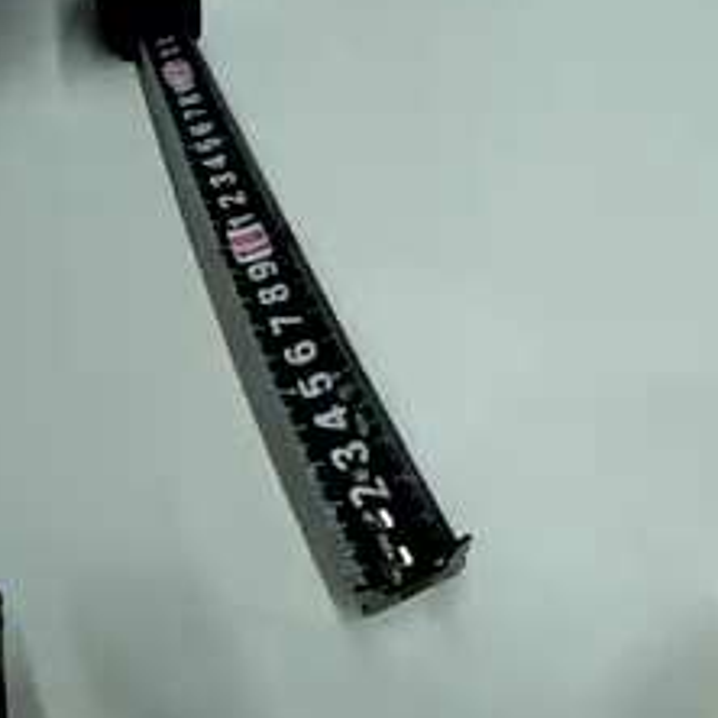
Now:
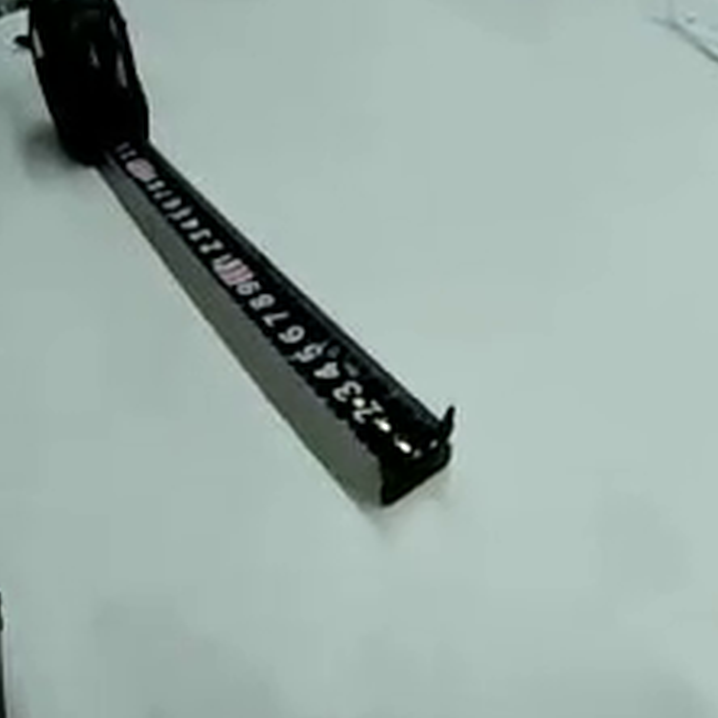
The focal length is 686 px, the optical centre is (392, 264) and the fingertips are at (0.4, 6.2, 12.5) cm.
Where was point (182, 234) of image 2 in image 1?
[202, 176]
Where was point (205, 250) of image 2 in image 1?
[223, 203]
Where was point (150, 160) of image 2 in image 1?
[191, 62]
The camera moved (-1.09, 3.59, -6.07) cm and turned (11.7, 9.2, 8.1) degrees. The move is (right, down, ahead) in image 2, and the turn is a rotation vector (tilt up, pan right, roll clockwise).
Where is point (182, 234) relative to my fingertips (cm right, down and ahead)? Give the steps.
In image 1: (202, 176)
Lens distortion: small
Corrected for the turn = (202, 176) rotated by (-11.7, -9.2, -8.1) degrees = (76, 353)
Shift in y = 353 - 234 = 119 px
Pixels from centre = 353 - 264 = 89 px
Depth = (focal length · move down - pixels from centre · move ahead) / shift = (686 · 3.59 - 89 · (-6.07)) / 119 = (2462.74 - (-540.23)) / 119 = 3002.97 / 119 = 25.2 cm
Right of the camera ≈ -8.0 cm
Down from the camera ≈ -1.2 cm
Offset = (right, down, depth) - fingertips = (-8.0, -1.2, 25.2) - (0.4, 6.2, 12.5) = (-8.4, -7.4, 12.7) cm
Between the fingers? no
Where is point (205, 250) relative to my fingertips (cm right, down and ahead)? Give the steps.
In image 1: (223, 203)
Lens distortion: small
Corrected for the turn = (223, 203) rotated by (-11.7, -9.2, -8.1) degrees = (101, 378)
Shift in y = 378 - 250 = 128 px
Pixels from centre = 378 - 264 = 114 px
Depth = (focal length · move down - pixels from centre · move ahead) / shift = (686 · 3.59 - 114 · (-6.07)) / 128 = (2462.74 - (-691.98)) / 128 = 3154.72 / 128 = 24.6 cm
Right of the camera ≈ -6.9 cm
Down from the camera ≈ -0.5 cm
Offset = (right, down, depth) - fingertips = (-6.9, -0.5, 24.6) - (0.4, 6.2, 12.5) = (-7.3, -6.7, 12.1) cm
Between the fingers? no
